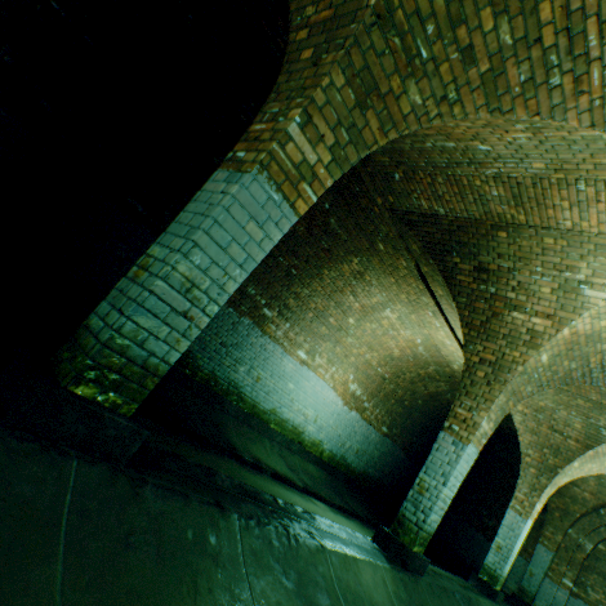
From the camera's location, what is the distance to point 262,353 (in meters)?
9.42

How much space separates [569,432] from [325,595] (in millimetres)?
7870

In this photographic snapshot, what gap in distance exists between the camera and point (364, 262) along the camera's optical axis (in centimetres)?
883

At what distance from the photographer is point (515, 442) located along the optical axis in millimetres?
13930

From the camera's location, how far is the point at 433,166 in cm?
526

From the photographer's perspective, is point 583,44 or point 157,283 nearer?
point 157,283

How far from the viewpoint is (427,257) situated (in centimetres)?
695

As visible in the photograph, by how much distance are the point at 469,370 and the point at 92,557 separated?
5523 millimetres

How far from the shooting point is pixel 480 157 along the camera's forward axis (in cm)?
457

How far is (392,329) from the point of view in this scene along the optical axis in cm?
1068

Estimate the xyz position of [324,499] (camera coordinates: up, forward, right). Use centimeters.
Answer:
(-466, 976, 54)

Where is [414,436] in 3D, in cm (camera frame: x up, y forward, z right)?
(-481, 1450, 404)

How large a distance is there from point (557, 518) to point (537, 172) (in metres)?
12.3

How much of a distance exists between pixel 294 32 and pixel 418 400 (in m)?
12.1

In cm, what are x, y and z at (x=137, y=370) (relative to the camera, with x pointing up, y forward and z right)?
(-39, 250, -94)

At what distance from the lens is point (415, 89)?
116 inches

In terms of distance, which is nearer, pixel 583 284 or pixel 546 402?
pixel 583 284

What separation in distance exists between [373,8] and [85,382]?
9.19 ft

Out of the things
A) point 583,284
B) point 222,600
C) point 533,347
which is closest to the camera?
point 222,600

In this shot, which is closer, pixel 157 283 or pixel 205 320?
pixel 157 283

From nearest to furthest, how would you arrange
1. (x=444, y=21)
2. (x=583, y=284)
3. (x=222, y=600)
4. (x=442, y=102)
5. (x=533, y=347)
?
(x=222, y=600), (x=444, y=21), (x=442, y=102), (x=583, y=284), (x=533, y=347)

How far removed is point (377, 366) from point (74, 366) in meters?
10.1

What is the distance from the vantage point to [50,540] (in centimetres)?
186
